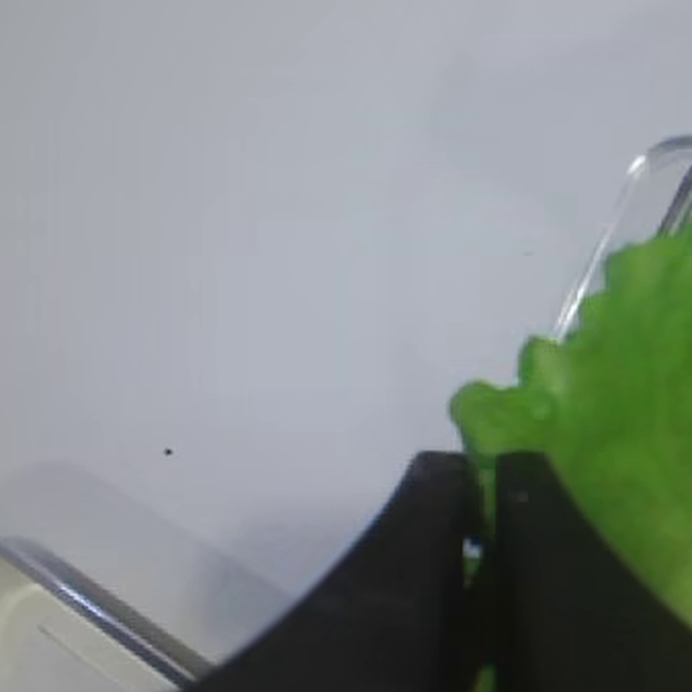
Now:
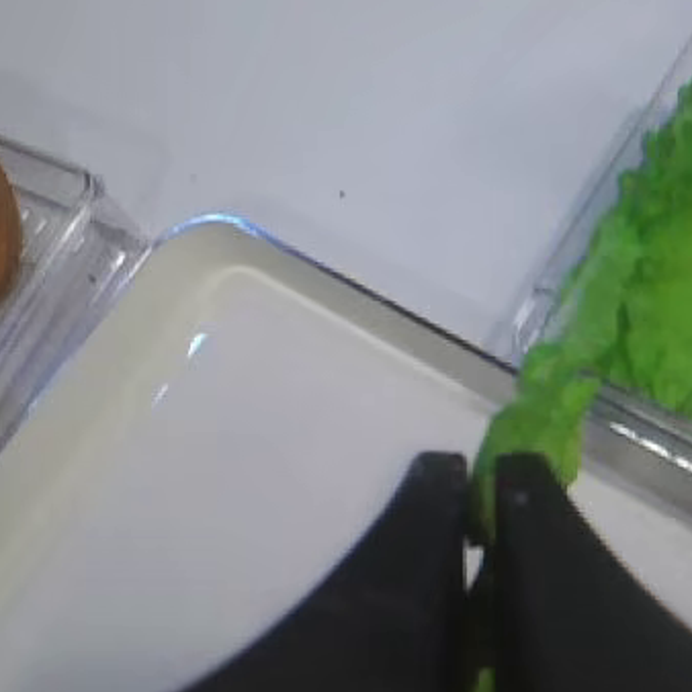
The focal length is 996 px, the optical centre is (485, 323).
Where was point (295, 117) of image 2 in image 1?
[107, 339]
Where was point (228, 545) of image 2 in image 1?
out of view
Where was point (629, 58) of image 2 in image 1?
[551, 201]
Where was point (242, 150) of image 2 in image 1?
[43, 395]
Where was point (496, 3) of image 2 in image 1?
[358, 132]
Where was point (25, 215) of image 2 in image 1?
out of view
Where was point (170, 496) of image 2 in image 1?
out of view
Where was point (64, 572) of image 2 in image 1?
out of view
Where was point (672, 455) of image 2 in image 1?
out of view
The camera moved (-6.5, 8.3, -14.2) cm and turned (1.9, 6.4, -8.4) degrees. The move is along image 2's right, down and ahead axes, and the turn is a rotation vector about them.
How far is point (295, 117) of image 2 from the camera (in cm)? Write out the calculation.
Match in image 1: (107, 339)
Lens distortion: small
Corrected for the turn = (107, 339) rotated by (-1.9, -6.4, 8.4) degrees = (-27, 307)
Parallax in x = -27 − 295 = -322 px
Pixels from centre = -27 − 485 = -512 px
Depth = (focal length × move right − pixels from centre × move ahead) ÷ parallax = (996 × (-6.5) − (-512) × (-14.2)) ÷ (-322) = (-6474 − 7270.4) ÷ (-322) = -13744.4 ÷ (-322) = 42.7 cm
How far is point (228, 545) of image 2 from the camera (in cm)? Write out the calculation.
Match in image 1: out of view, so can't triangulate
Estimated depth ≈ 35.8 cm
